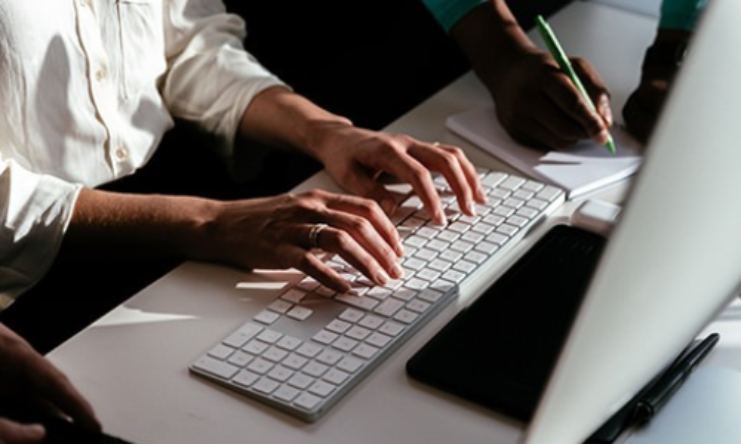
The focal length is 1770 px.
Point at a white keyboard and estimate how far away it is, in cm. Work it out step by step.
Position in the image: (371, 315)
Opposite edges: (234, 389), (549, 185)
Size in the image = sqrt((549 - 234)^2 + (389 - 185)^2) = 375 px
True size ≈ 30.7 cm
Distance = focal length * true size / size in the image = 1770 * 30.7 / 375 = 144.9 cm
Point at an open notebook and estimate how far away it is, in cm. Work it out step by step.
Position in the image: (552, 163)
Opposite edges: (448, 128), (633, 173)
Size in the image = sqrt((633 - 448)^2 + (173 - 128)^2) = 190 px
True size ≈ 18.5 cm
Distance = focal length * true size / size in the image = 1770 * 18.5 / 190 = 172.3 cm
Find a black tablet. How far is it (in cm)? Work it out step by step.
Position in the image: (513, 326)
Opposite edges: (455, 394), (595, 234)
Size in the image = sqrt((595 - 455)^2 + (394 - 234)^2) = 213 px
True size ≈ 17.1 cm
Distance = focal length * true size / size in the image = 1770 * 17.1 / 213 = 142.1 cm
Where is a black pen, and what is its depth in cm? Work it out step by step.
Position in the image: (672, 379)
Opposite edges: (635, 421), (716, 333)
Size in the image = sqrt((716 - 635)^2 + (421 - 333)^2) = 120 px
True size ≈ 9.4 cm
Distance = focal length * true size / size in the image = 1770 * 9.4 / 120 = 138.7 cm
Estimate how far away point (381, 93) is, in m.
2.20
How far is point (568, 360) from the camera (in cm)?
109.6
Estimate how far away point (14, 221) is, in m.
1.54
